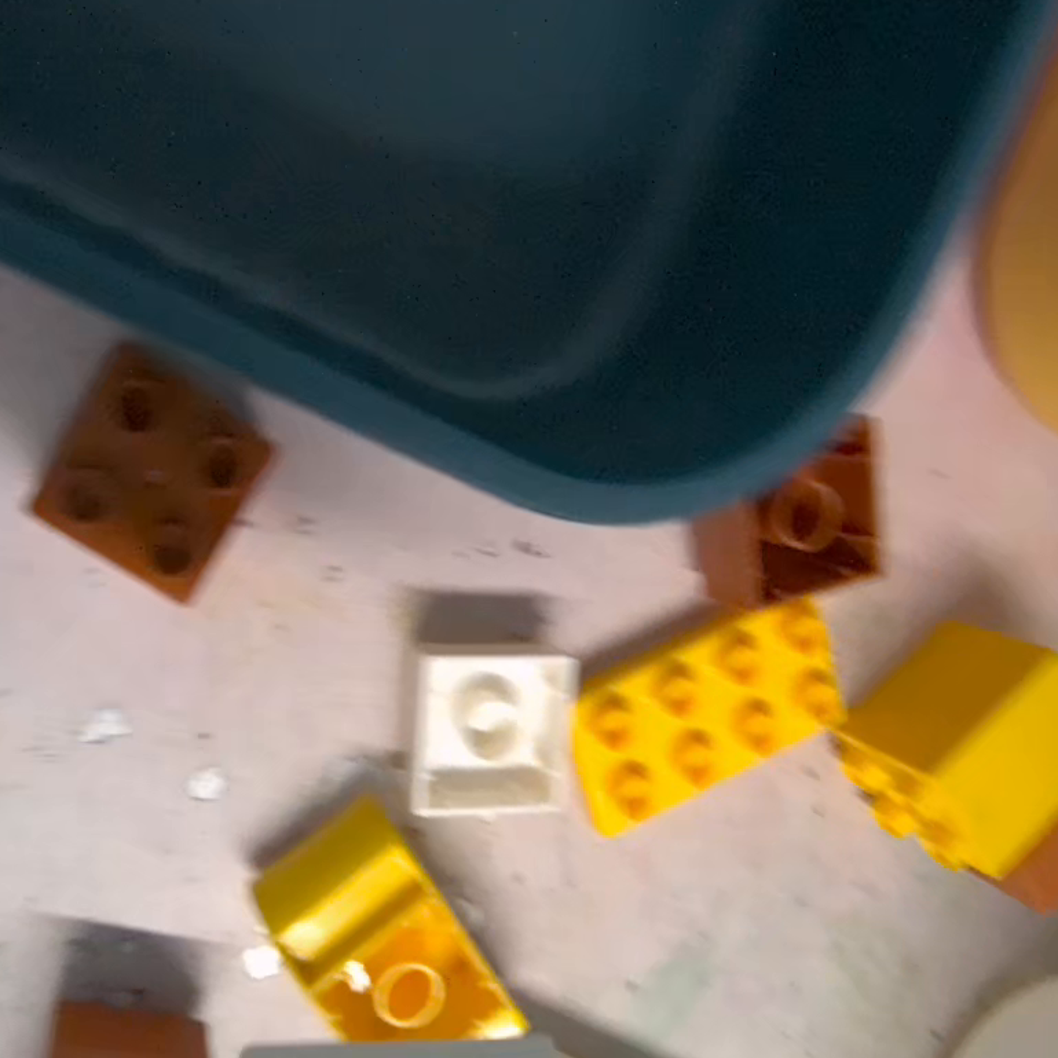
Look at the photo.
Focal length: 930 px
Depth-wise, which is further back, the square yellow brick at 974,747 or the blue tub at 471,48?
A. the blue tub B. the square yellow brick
B. the square yellow brick
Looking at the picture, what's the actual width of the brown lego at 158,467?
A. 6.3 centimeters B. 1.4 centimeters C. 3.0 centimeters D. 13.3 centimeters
C. 3.0 centimeters
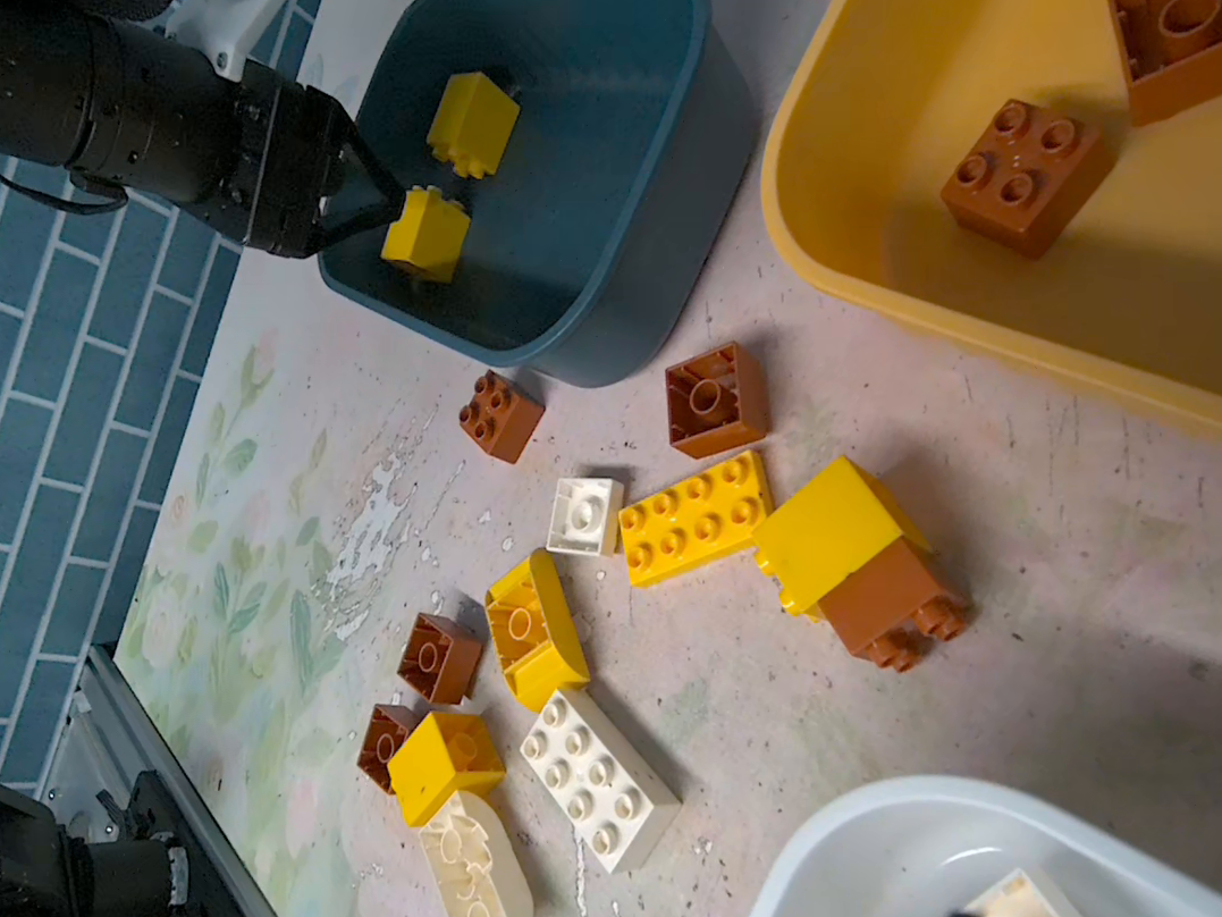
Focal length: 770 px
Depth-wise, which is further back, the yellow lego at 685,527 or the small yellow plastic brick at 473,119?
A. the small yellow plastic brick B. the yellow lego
A. the small yellow plastic brick
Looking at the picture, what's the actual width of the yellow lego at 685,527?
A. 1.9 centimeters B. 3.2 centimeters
B. 3.2 centimeters
